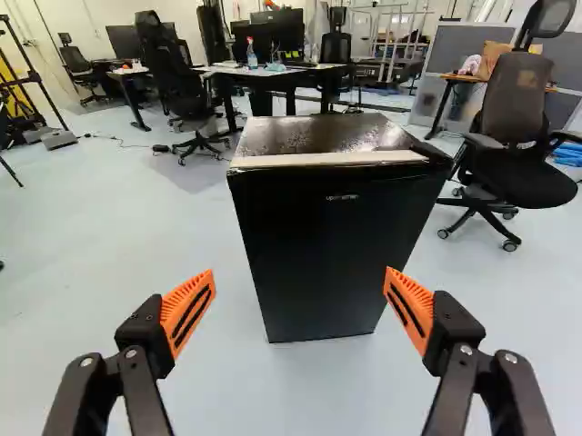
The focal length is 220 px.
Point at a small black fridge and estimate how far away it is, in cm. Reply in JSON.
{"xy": [333, 241], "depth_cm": 55.4}
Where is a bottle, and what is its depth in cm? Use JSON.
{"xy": [252, 54], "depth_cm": 202.6}
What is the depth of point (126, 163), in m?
2.395
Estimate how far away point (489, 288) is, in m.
1.120
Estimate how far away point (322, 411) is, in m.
0.741
